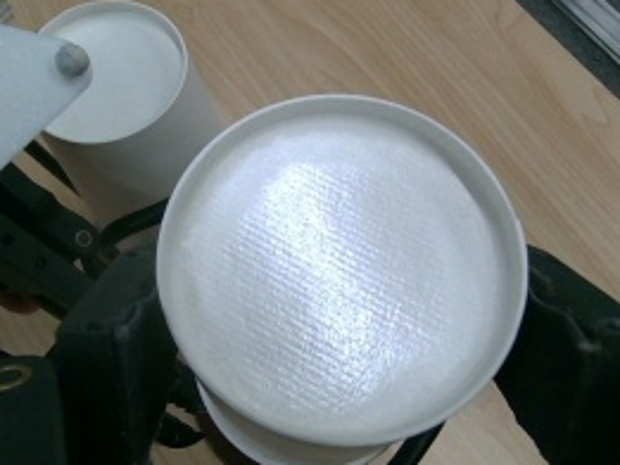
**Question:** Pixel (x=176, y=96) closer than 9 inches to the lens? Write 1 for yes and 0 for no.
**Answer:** 1

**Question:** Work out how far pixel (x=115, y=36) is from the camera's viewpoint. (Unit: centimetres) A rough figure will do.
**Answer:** Roughly 17 centimetres

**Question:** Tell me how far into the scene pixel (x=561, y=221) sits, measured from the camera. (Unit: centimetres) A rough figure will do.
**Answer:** Roughly 31 centimetres

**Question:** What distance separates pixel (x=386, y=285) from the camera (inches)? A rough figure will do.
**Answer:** Roughly 3 inches

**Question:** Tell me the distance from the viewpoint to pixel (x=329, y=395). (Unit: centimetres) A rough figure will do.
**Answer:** Roughly 7 centimetres

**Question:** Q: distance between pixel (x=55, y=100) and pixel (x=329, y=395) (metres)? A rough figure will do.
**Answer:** Roughly 0.07 metres

